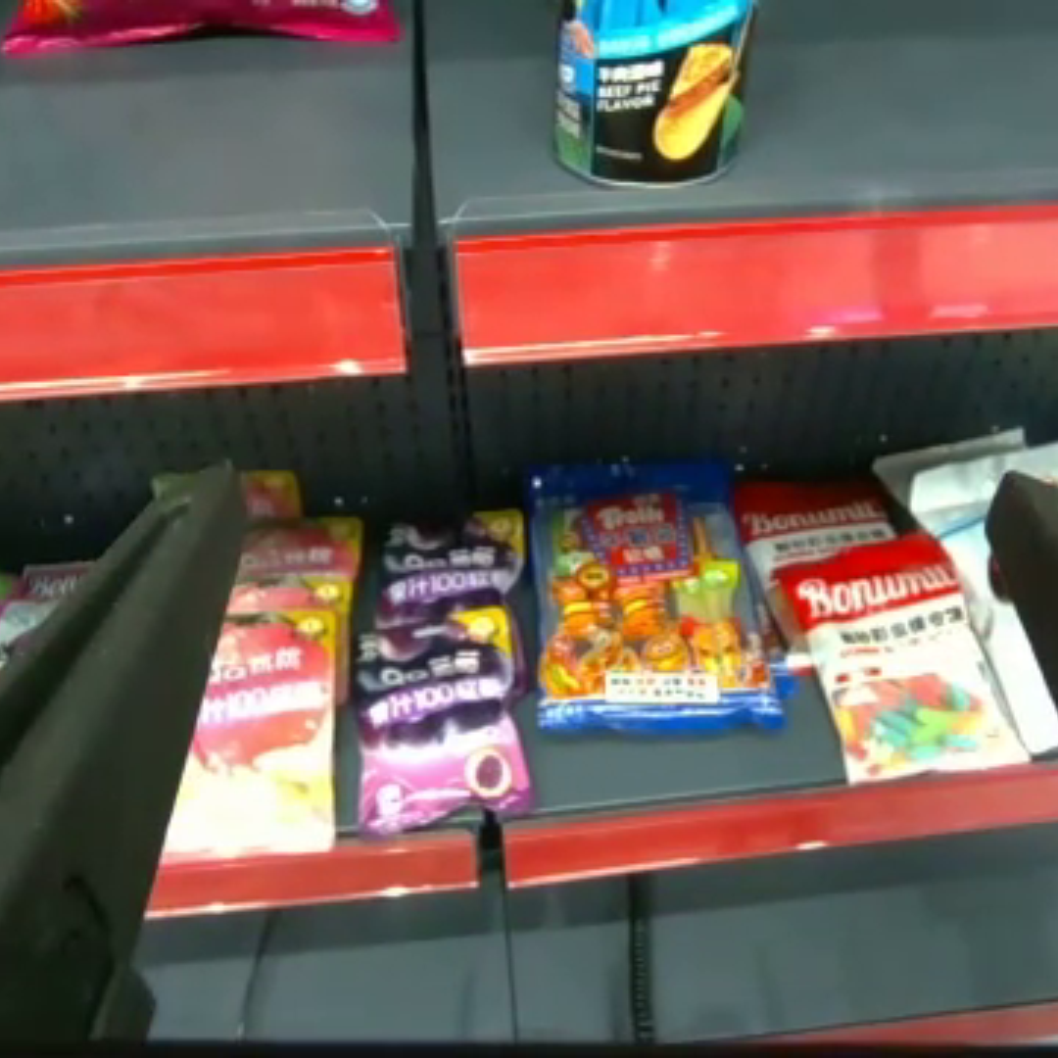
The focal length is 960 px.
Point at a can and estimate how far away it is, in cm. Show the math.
Position in the image: (653, 54)
Edges: (559, 92), (742, 92)
Size in pixels = 742 - 559 = 183 px
Real size ≈ 5.9 cm
Depth = focal length · real size / size in pixels = 960 · 5.9 / 183 = 31.0 cm
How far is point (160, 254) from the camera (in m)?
0.293
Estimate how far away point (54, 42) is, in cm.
41.9
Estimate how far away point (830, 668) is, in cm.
65.8
